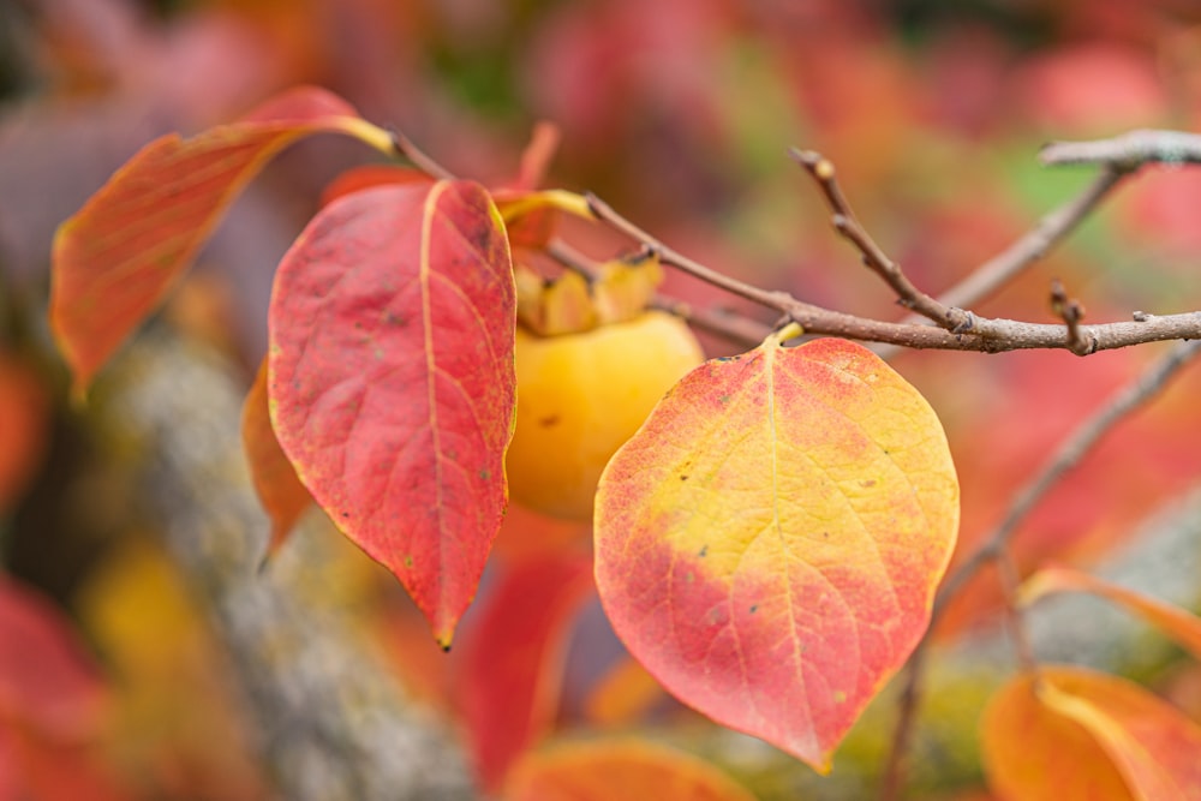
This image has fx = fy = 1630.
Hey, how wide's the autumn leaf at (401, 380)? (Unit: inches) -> approximately 1.9 inches
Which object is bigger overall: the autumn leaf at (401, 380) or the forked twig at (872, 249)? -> the autumn leaf
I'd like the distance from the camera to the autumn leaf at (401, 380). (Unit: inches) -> approximately 12.7 inches
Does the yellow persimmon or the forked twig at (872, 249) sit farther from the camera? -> the yellow persimmon
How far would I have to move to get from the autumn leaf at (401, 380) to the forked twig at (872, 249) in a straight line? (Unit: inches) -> approximately 3.8 inches
